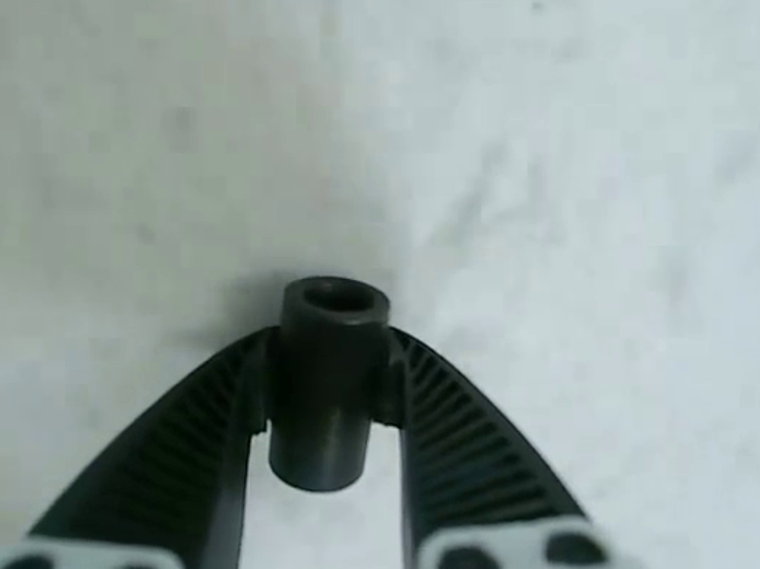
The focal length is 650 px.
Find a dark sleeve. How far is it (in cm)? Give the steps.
Pixel: (333, 393)
Edge pixels: (317, 492), (339, 278)
Size in pixels = √((339 − 317)² + (492 − 278)²) = 215 px
True size ≈ 4.2 cm
Depth = focal length × true size ÷ size in pixels = 650 × 4.2 ÷ 215 = 12.7 cm
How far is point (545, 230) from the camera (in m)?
0.135
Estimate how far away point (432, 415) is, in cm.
10.6
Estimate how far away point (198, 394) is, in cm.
11.0
